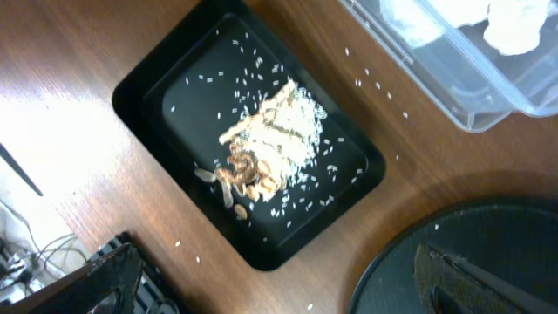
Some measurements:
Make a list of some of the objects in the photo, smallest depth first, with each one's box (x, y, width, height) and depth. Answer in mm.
1. clear plastic container: [339, 0, 219, 133]; 297 mm
2. black round plate: [349, 198, 209, 116]; 318 mm
3. black rectangular tray: [112, 0, 273, 270]; 344 mm

